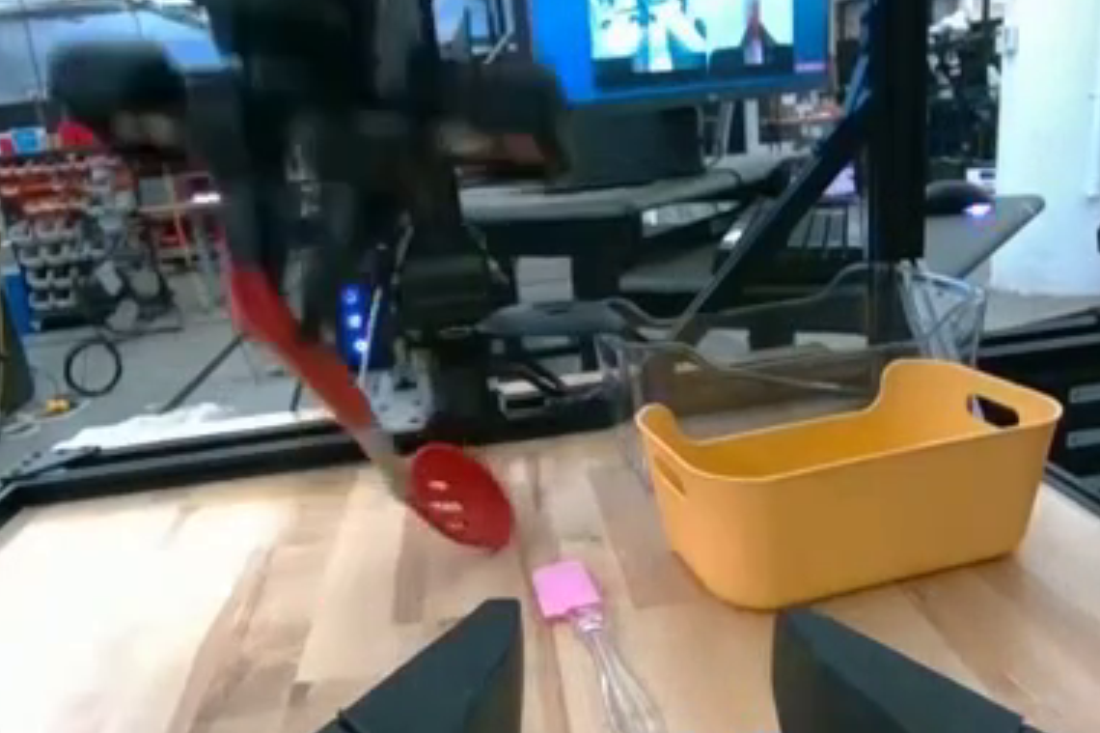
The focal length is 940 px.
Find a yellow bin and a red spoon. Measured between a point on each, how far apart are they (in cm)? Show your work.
Yellow bin: pixel (823, 508), depth ~ 46.3 cm
Red spoon: pixel (461, 522), depth ~ 57.3 cm
Offset in the image plane ~ 19.1 cm
Depth offset = 57.3 - 46.3 = 11.0 cm
Distance = sqrt(offset in the image plane**2 + depth offset**2) = sqrt(19.1**2 + 11.0**2) = 22.0 cm
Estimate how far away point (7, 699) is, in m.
0.483
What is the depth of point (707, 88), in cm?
102.4
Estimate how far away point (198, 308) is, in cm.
421.2
